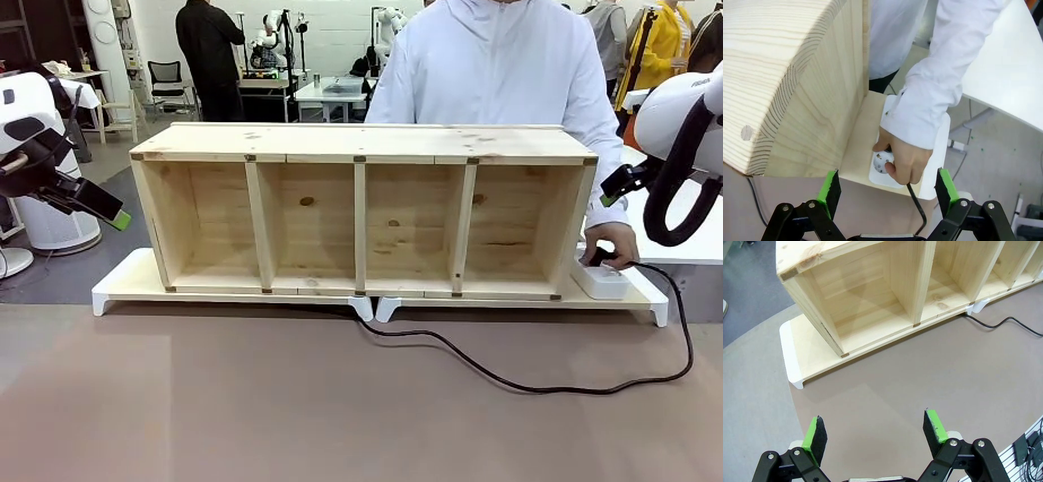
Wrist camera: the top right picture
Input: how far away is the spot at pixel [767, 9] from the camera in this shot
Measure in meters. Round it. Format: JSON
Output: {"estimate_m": 0.10}
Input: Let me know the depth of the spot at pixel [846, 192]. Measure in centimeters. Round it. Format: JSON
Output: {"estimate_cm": 38}
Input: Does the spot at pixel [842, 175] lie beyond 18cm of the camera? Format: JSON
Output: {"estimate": true}
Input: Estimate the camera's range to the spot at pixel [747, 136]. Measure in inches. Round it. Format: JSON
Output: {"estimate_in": 3}
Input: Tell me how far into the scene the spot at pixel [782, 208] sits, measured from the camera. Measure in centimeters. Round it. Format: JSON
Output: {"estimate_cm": 9}
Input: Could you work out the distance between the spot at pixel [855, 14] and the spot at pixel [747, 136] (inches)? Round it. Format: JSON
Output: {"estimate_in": 6}
